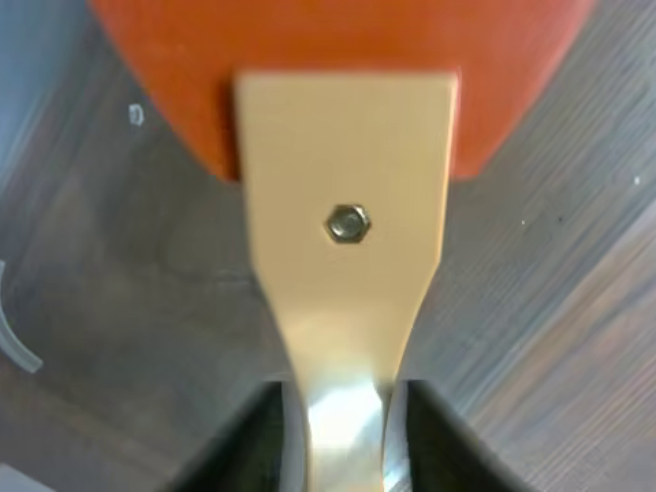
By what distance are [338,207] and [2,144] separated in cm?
11.8

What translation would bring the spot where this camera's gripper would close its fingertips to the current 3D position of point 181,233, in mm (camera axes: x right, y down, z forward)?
(-48, -38, 43)

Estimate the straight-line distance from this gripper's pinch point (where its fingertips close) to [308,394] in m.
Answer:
0.017

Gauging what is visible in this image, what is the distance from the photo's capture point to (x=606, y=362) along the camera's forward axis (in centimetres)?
14.1

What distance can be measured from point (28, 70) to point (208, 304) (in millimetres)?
83

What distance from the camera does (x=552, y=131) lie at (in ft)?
0.401

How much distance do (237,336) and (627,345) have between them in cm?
12.8

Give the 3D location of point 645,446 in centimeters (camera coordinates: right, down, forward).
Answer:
(11.2, 7.1, 15.0)

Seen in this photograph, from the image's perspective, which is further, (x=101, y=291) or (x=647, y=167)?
(x=101, y=291)

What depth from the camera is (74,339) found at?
150 millimetres

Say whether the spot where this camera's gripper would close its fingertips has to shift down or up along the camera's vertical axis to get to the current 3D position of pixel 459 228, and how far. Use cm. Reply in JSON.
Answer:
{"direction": "up", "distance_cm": 3.9}

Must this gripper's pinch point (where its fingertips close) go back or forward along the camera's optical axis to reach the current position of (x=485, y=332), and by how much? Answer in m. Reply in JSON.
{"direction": "forward", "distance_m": 0.046}

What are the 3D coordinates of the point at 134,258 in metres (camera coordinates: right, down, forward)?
(-0.060, 0.004, 0.141)

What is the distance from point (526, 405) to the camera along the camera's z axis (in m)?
0.148

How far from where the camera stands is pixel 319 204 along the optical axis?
7.1 cm

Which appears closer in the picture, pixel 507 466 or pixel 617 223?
pixel 617 223

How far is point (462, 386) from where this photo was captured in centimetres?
14.7

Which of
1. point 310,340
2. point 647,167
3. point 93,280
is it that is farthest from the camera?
point 93,280

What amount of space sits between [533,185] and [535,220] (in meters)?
0.011

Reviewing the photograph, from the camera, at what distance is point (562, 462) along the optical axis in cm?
15.3

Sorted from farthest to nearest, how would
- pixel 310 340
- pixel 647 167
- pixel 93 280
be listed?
pixel 93 280
pixel 647 167
pixel 310 340

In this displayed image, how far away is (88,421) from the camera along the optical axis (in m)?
0.160

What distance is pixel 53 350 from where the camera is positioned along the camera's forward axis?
0.152 metres

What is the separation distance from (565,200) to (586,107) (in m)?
0.026

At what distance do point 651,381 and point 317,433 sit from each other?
12.5 cm

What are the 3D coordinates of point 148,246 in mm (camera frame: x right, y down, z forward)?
(-55, 0, 139)

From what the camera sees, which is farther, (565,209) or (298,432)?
(565,209)
